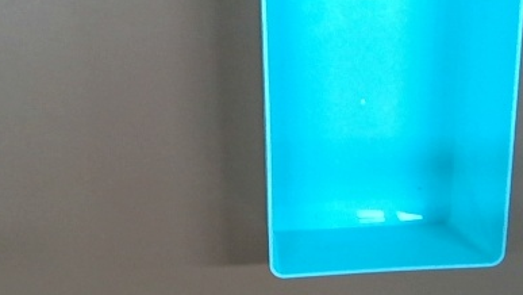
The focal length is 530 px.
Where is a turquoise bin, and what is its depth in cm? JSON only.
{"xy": [393, 37], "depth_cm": 58.4}
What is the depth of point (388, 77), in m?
0.594
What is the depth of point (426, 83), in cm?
59.5
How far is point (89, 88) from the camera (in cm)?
59.4
